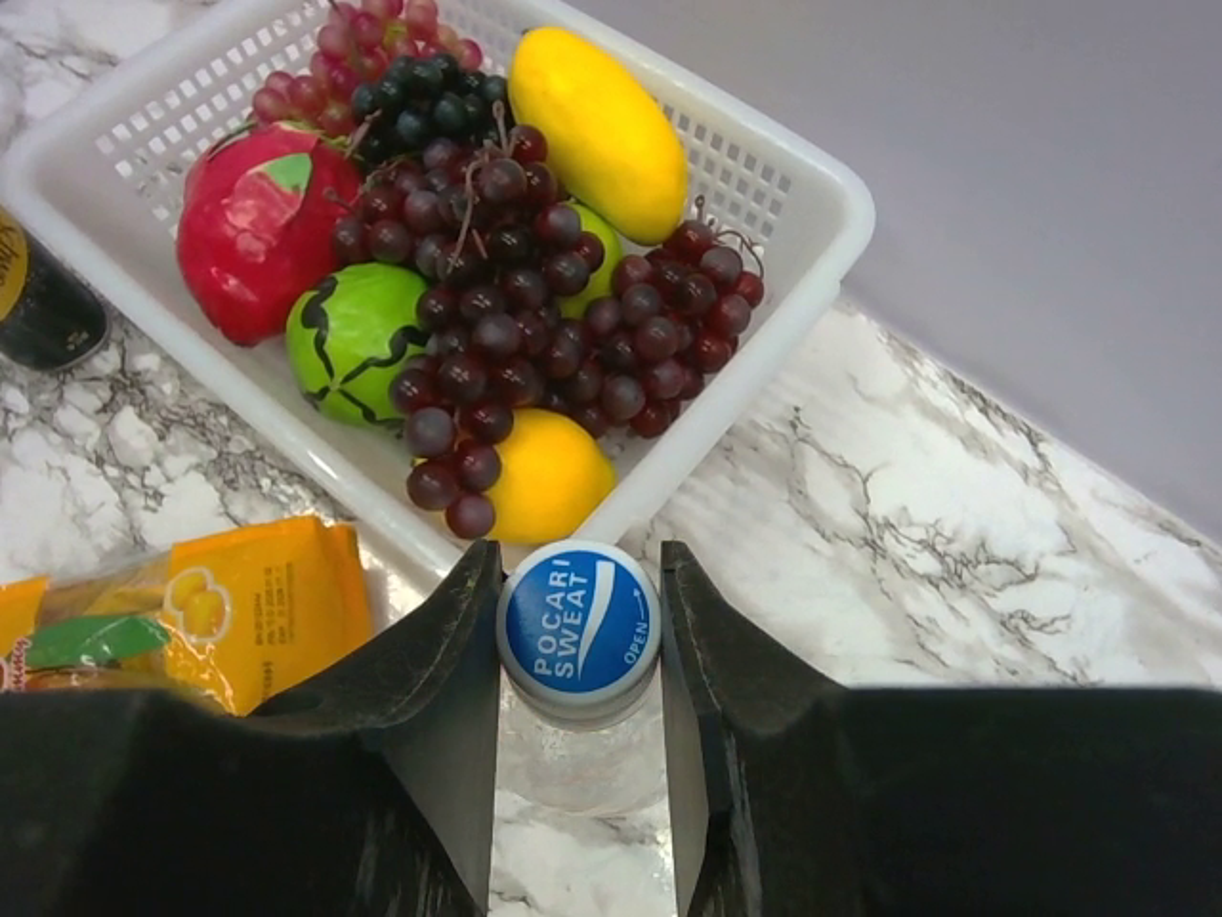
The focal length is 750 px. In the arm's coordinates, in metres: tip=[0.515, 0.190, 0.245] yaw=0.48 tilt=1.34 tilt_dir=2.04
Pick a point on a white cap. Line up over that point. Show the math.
White cap: pixel (579, 612)
Where the gripper would land: (589, 721)
Offset right in the image ≈ -0.001 m
Offset up in the image ≈ -0.017 m, after correcting for the viewing angle (in raw pixels, the point is above the landing spot)
Image right, in the arm's axes = (cos(yaw), sin(yaw)) = (cos(0.48), sin(0.48)) = (0.887, 0.462)
Image up, in the arm's axes = (-sin(yaw), cos(yaw)) = (-0.462, 0.887)
Move = offset right × image right + offset up × image up = -0.001 × (0.887, 0.462) + (-0.017) × (-0.462, 0.887) = (0.007, -0.016) m
New position = tip + move = (0.515, 0.190) + (0.007, -0.016) = (0.522, 0.174) m
Distance to move = √(0.007² + (-0.016)²) = 0.017 m
Lined up before moving (within 0.02 m)? 0.017 < 0.02, so yes
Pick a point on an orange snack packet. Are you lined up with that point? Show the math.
Orange snack packet: pixel (226, 619)
Where the gripper would land: (589, 721)
Offset right in the image ≈ -0.141 m
Offset up in the image ≈ 0.027 m
Image right, in the arm's axes = (cos(yaw), sin(yaw)) = (cos(0.48), sin(0.48)) = (0.887, 0.462)
Image up, in the arm's axes = (-sin(yaw), cos(yaw)) = (-0.462, 0.887)
Move = offset right × image right + offset up × image up = -0.141 × (0.887, 0.462) + 0.027 × (-0.462, 0.887) = (-0.138, -0.041) m
New position = tip + move = (0.515, 0.190) + (-0.138, -0.041) = (0.377, 0.149) m
Distance to move = √((-0.138)² + (-0.041)²) = 0.144 m
Lined up (within 0.02 m)? 0.144 ≥ 0.02, so no
